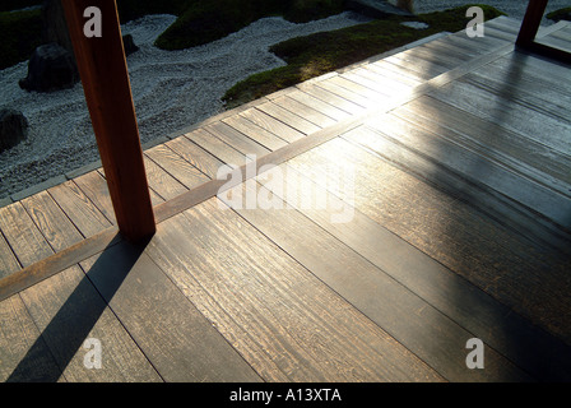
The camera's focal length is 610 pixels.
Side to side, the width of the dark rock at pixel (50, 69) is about 0.43 metres.
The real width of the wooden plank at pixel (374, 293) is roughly 0.24 metres.
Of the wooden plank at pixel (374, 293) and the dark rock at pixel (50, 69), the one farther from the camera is the dark rock.
